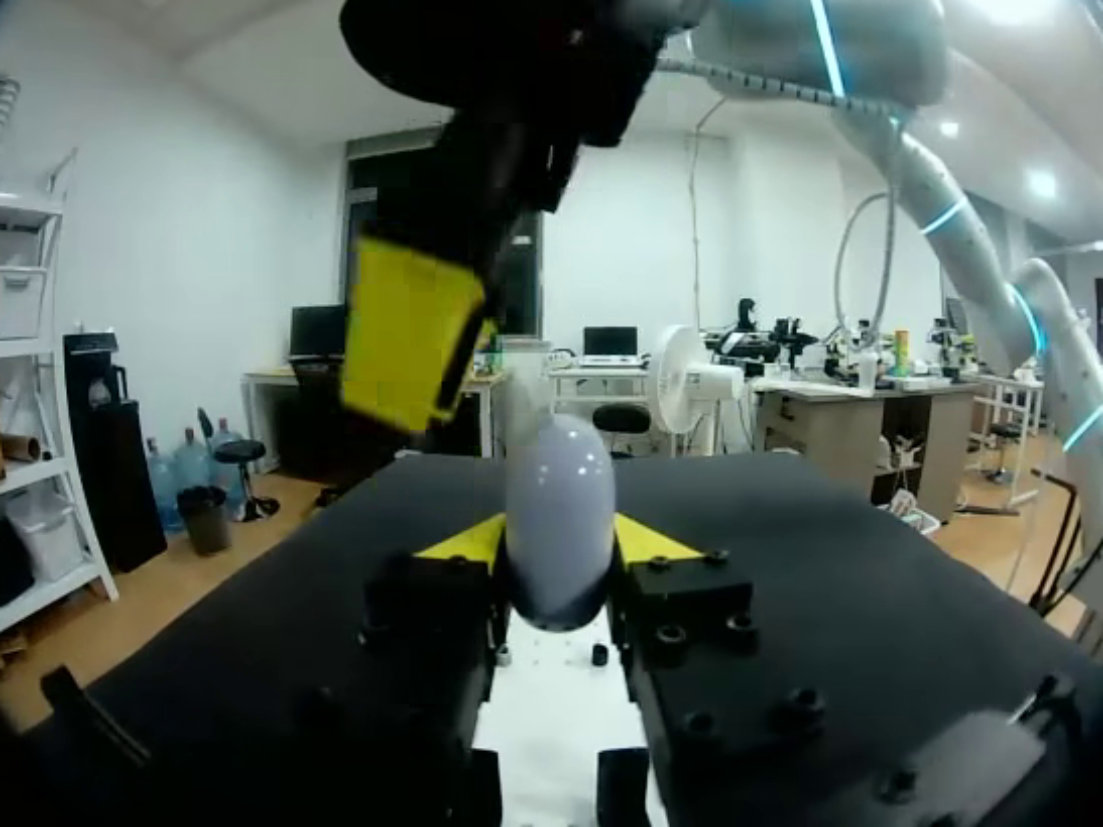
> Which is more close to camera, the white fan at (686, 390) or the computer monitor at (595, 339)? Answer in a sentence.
In this photo, of the white fan at (686, 390) and the computer monitor at (595, 339), the one closer to the camera is the white fan.
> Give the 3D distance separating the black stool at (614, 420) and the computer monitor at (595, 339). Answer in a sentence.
The Euclidean distance from the black stool at (614, 420) to the computer monitor at (595, 339) measures 70.5 cm.
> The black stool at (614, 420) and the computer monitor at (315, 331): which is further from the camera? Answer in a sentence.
Comparing the computer monitor at (315, 331) and the black stool at (614, 420), the more distant object is the computer monitor.
